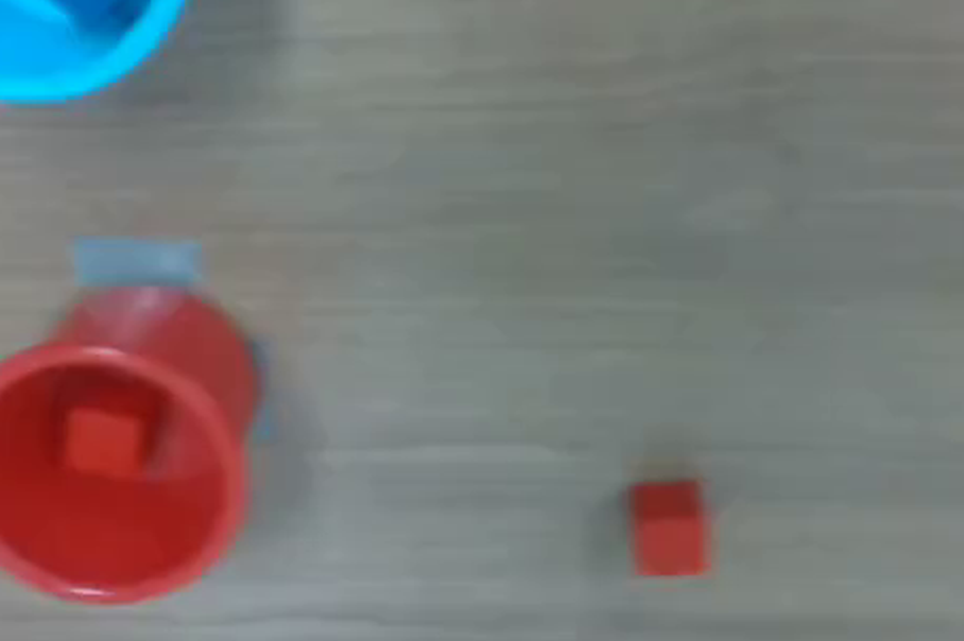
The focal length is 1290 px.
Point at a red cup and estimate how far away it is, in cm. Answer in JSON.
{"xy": [96, 446], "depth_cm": 45.5}
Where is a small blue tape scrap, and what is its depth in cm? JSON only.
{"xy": [102, 262], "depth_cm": 45.8}
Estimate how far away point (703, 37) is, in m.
0.419
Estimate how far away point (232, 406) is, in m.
0.420
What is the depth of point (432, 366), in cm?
47.2
